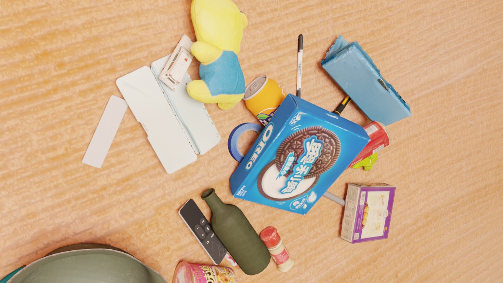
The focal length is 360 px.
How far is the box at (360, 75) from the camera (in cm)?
83.7
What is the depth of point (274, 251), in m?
0.800
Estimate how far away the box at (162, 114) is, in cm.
67.5
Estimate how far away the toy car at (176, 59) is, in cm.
65.7
